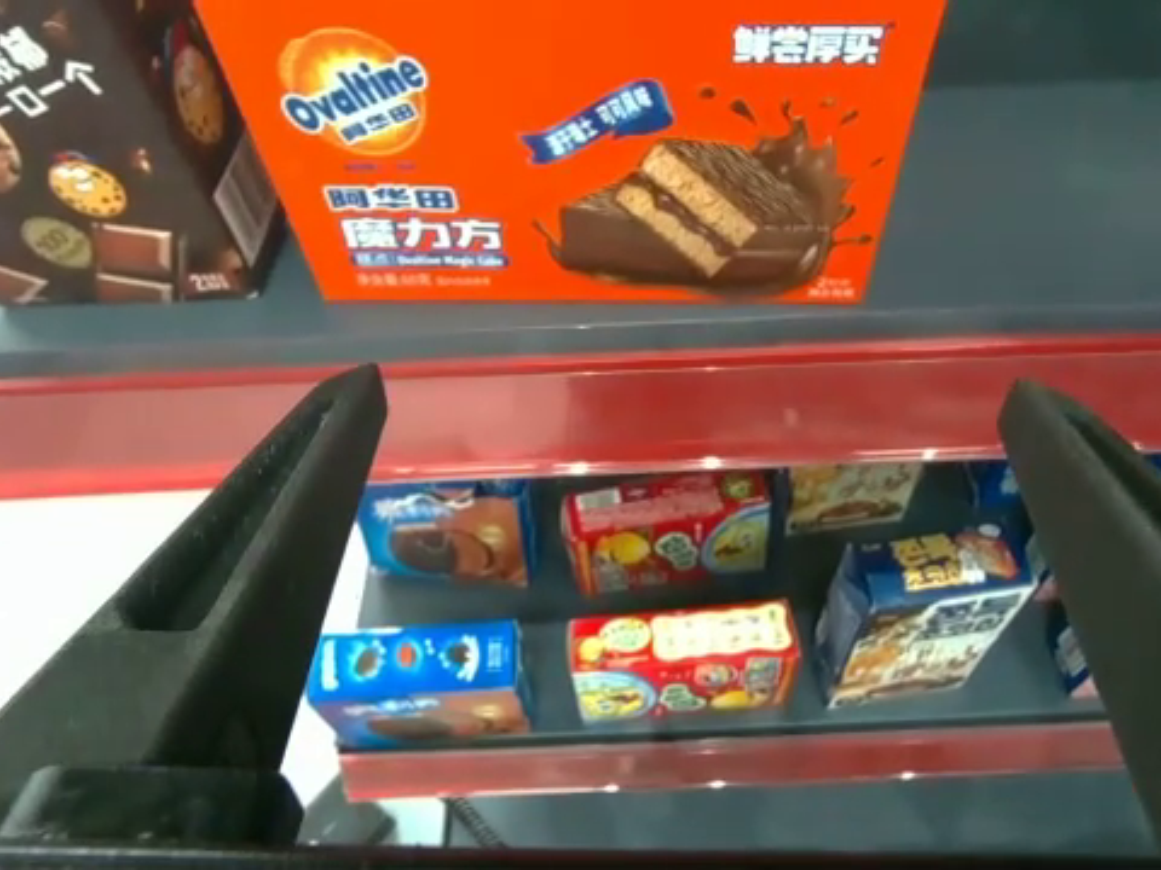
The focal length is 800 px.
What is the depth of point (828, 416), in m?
0.224
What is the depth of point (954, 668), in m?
0.482
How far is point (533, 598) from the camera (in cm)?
55.6
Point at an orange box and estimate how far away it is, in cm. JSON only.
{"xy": [545, 153], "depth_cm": 19.3}
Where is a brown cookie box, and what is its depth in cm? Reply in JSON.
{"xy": [52, 136], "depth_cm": 18.3}
